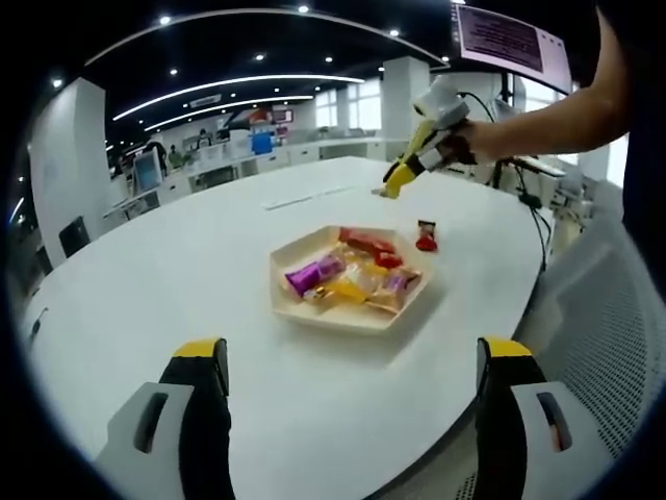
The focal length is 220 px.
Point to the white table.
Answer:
(156, 313)

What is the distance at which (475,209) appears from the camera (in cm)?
51.7

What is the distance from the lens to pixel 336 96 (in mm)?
5295

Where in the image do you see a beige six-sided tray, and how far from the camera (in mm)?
[282, 300], 245 mm

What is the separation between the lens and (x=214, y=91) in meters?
3.83

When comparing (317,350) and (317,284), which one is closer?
(317,350)

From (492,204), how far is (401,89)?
4189mm

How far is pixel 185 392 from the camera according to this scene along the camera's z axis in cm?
5.1

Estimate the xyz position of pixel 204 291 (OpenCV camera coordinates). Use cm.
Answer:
(-21.8, 6.5, 28.0)

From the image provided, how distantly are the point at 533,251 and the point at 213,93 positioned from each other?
672.8 cm

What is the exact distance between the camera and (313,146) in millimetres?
2551

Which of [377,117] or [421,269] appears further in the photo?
[377,117]

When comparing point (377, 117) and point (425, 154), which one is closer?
point (425, 154)

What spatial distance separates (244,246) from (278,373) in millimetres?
283

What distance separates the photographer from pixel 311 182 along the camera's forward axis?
2.555ft

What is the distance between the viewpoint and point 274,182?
84.2 cm

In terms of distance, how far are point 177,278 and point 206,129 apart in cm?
708.6

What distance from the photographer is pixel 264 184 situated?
32.47 inches

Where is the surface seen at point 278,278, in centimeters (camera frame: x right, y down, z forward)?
(-9.0, 3.9, 27.5)
